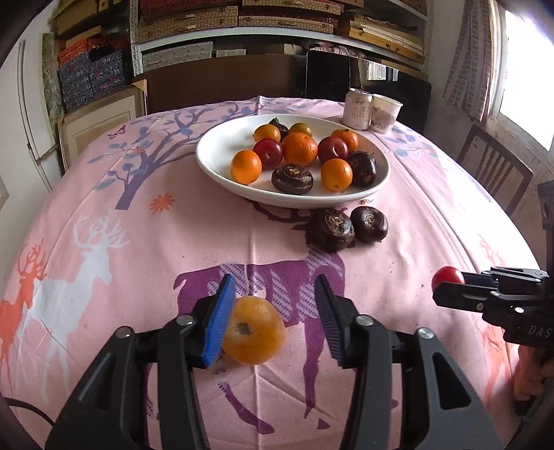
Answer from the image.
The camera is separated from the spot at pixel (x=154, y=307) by 14 cm.
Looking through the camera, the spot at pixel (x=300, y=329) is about 14 cm away.
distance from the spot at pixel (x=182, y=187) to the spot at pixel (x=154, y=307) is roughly 15 cm
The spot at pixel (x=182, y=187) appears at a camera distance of 24 cm.
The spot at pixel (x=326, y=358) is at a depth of 12 cm.
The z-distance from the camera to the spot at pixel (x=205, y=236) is 19 cm.
